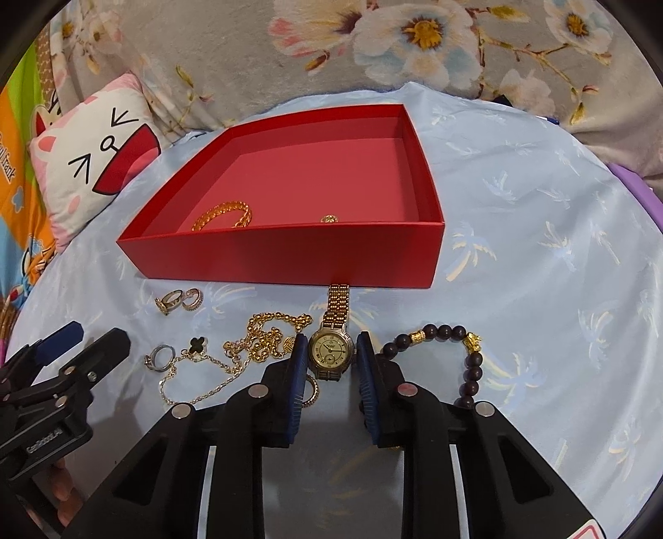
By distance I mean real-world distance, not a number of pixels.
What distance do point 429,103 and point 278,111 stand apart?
0.931ft

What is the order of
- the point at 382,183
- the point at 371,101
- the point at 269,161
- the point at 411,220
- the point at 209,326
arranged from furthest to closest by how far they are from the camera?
the point at 371,101 > the point at 269,161 > the point at 382,183 > the point at 411,220 > the point at 209,326

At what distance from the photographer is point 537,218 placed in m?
0.171

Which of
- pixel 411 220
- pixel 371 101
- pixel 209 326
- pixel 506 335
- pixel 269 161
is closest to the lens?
pixel 506 335

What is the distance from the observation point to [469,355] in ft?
0.382

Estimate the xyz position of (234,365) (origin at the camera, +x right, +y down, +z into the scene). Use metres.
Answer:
(-0.056, 0.049, 0.133)

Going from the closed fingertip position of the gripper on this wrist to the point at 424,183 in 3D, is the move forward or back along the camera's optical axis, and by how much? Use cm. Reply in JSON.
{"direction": "forward", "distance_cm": 2.5}

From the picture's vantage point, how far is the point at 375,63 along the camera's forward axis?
0.330 meters

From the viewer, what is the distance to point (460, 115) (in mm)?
278

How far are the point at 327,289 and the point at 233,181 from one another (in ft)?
0.680

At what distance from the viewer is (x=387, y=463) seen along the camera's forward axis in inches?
3.56

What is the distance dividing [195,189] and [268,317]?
20.5 centimetres

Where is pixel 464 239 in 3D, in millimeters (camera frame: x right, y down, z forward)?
(95, -28, 167)

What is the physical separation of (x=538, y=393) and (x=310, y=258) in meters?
0.148

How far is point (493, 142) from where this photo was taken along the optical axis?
24.7cm

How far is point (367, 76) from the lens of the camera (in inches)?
14.12

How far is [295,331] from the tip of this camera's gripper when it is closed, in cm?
2.6

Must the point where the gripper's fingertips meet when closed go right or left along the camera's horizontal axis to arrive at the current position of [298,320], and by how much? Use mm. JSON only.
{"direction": "left", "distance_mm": 21}

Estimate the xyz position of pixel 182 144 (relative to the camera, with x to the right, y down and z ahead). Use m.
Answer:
(-0.330, -0.295, 0.435)

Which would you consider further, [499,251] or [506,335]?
[499,251]

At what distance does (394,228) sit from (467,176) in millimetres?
166

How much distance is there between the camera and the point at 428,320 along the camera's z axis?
134 mm

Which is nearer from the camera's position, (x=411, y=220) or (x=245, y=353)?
(x=245, y=353)

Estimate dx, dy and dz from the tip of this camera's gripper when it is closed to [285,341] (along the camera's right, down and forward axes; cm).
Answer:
(-2.8, -0.2, 0.9)

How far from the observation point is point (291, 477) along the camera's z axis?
0.091m

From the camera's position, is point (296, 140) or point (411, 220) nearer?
point (411, 220)

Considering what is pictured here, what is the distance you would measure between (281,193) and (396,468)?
23.7 cm
